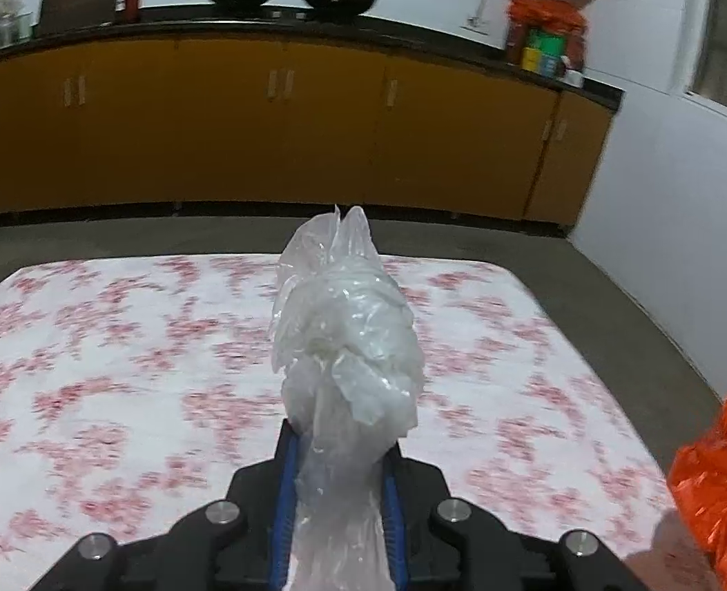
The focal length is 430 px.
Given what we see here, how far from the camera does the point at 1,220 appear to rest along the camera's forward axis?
1.311 metres

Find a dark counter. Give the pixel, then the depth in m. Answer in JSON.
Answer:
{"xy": [283, 26], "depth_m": 1.224}

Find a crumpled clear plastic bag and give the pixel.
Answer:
(341,347)

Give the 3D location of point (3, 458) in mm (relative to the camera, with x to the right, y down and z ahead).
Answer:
(-221, 96, 175)

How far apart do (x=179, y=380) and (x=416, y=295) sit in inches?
8.98

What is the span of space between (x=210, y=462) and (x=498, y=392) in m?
0.213

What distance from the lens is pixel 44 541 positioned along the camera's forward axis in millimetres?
146

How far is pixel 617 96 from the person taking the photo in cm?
162.6

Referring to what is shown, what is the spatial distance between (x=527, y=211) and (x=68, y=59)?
2.035m

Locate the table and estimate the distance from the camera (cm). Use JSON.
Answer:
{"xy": [99, 395], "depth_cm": 23.7}

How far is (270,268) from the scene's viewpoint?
390mm

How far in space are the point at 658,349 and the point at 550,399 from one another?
148.0 cm

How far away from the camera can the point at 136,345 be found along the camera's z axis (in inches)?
11.11

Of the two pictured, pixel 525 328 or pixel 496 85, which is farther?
pixel 496 85

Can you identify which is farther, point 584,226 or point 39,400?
point 584,226

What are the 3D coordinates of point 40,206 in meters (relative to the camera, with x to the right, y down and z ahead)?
(-1.272, -0.389, 1.304)

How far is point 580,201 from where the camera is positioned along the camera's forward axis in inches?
76.10

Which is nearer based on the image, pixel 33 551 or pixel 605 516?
pixel 33 551

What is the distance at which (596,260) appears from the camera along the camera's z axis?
1.883 meters

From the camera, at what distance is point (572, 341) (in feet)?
4.265
